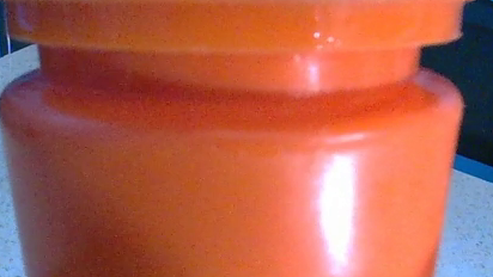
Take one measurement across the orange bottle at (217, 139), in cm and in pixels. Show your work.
True size ~ 5.1 cm
Edges: (5, 139), (455, 139)
Size in pixels = 455 - 5 = 450 px
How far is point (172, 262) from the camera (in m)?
0.046
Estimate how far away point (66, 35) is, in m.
0.048
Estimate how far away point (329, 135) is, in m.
0.044
